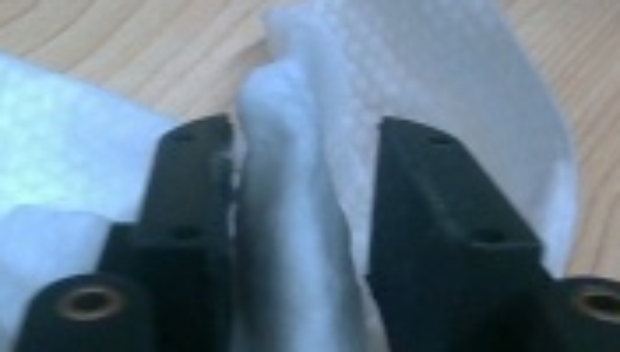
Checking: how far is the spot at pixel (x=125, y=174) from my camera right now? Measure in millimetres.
117mm.
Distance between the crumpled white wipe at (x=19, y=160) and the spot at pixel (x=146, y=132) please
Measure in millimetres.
21mm.
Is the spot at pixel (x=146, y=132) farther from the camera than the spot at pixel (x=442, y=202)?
Yes.
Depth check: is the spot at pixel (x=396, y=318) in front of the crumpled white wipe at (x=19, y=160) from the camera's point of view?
Yes.
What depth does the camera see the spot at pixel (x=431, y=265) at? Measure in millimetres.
79mm.
